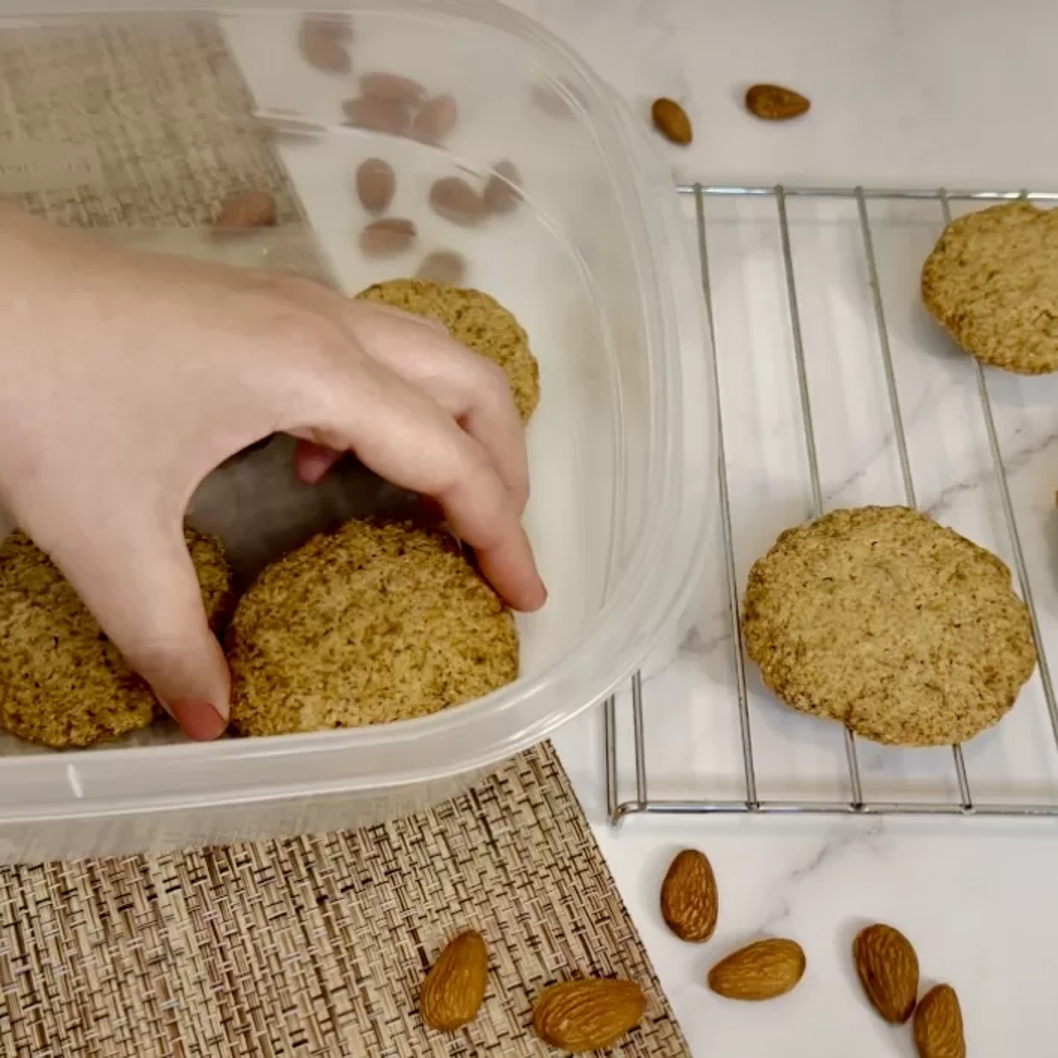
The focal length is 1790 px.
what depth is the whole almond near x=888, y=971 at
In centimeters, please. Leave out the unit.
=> 38.6
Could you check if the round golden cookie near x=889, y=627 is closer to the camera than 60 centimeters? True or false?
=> True
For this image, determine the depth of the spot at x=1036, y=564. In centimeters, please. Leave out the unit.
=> 43.9
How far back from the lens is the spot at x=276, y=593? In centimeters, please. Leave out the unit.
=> 39.3
